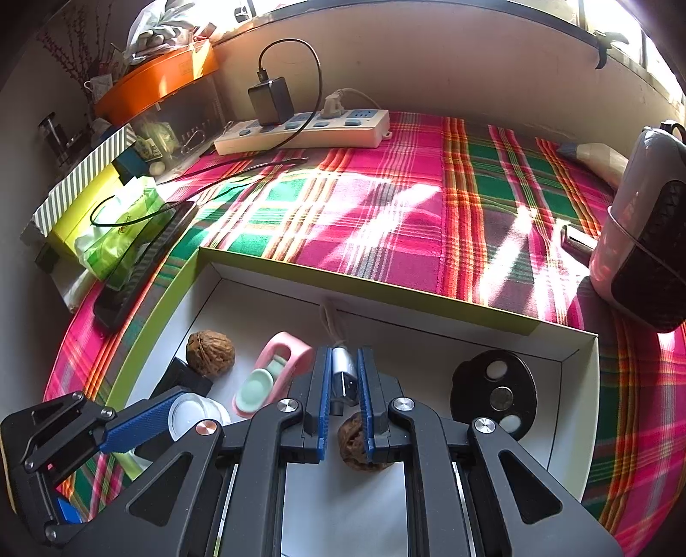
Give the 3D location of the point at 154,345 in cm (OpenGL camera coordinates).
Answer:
(-11.8, -3.7, -13.5)

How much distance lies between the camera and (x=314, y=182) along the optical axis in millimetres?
237

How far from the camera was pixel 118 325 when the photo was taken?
0.577 feet

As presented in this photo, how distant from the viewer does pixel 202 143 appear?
1.334 feet

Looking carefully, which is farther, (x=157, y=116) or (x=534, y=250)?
(x=157, y=116)

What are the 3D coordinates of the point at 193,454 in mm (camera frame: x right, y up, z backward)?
(-40, -45, -53)

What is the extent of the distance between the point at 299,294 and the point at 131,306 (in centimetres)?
17.5

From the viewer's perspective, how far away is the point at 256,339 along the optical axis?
15.1cm

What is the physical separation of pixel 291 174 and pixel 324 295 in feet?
0.565

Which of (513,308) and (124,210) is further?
(124,210)

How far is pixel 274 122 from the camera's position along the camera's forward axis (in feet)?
0.984

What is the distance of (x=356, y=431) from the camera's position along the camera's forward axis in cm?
9.5

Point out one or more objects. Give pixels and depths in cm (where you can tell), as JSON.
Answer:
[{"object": "black charger", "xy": [272, 101], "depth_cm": 27.0}, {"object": "black disc", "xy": [493, 394], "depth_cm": 9.2}, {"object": "thin white cord", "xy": [330, 323]}, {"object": "small clear round lid", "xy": [189, 414]}, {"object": "orange tray", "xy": [154, 82]}, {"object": "walnut", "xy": [211, 352], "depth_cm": 12.2}]

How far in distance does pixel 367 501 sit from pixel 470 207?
21.2 cm

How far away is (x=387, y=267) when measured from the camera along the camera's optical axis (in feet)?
0.547

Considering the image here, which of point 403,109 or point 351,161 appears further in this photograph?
point 403,109

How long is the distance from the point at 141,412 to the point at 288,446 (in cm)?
8.0

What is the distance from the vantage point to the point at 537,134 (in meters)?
0.269
